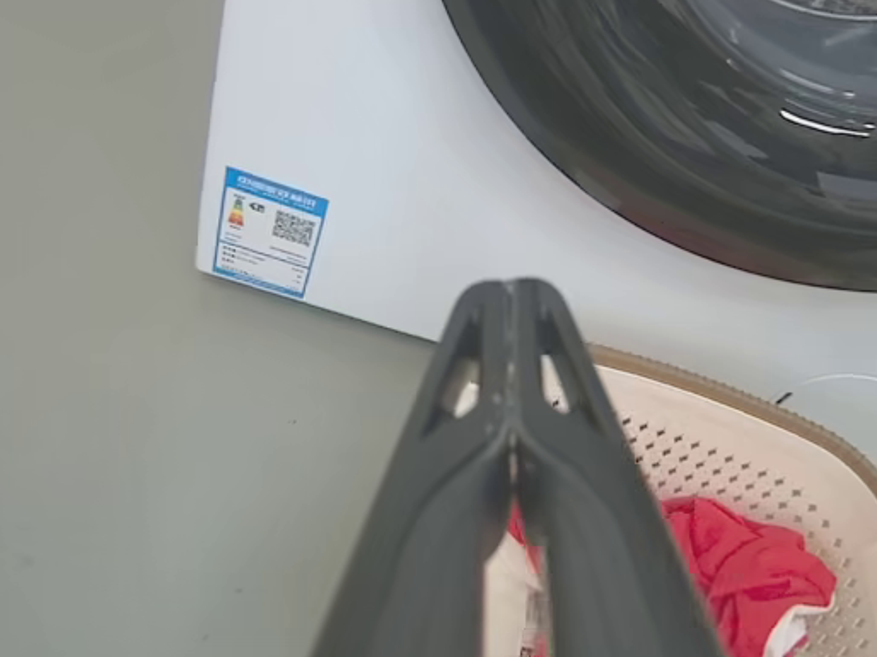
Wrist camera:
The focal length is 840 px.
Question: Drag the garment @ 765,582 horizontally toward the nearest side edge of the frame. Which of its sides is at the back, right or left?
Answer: Left.

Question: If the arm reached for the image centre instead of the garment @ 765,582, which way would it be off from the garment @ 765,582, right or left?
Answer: Left.

